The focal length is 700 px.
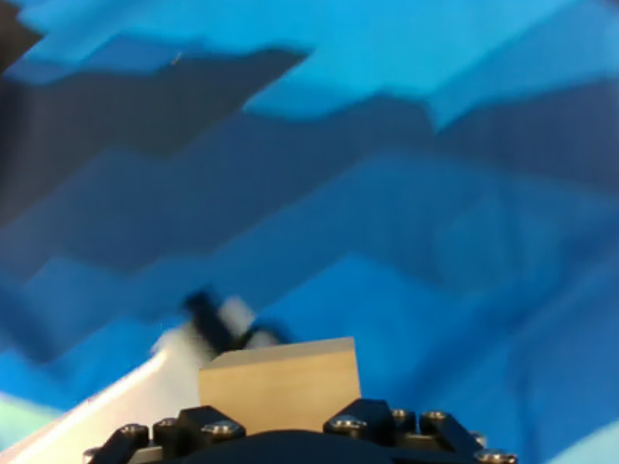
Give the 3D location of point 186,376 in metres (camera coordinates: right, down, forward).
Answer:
(-0.063, 0.074, 0.356)

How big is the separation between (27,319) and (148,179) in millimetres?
172

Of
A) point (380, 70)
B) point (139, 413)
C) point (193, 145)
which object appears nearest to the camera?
point (139, 413)

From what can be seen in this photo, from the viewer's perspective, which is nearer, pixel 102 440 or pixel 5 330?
pixel 102 440

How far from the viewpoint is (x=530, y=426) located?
1.622 feet

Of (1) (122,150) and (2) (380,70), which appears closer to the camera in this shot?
(2) (380,70)

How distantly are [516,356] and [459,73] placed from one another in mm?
199

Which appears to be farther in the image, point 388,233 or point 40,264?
point 40,264

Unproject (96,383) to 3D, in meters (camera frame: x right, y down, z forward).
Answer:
(-0.182, 0.129, 0.592)

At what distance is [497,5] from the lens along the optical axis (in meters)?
0.459

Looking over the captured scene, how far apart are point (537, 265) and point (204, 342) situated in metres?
0.238

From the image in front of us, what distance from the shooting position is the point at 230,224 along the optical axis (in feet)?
1.756

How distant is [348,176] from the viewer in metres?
0.504

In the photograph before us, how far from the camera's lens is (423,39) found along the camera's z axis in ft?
1.557

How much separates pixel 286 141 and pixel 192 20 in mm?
114

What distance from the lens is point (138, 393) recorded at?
1.190 feet

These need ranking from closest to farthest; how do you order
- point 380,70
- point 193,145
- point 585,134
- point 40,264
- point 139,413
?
1. point 139,413
2. point 585,134
3. point 380,70
4. point 193,145
5. point 40,264

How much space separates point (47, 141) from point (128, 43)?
108 mm

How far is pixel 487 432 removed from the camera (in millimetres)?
504

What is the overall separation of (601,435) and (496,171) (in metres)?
0.193

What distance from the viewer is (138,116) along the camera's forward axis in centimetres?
54.2

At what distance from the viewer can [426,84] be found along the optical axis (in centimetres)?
47.8

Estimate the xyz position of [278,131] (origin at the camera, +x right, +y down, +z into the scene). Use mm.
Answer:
(-23, -74, 513)
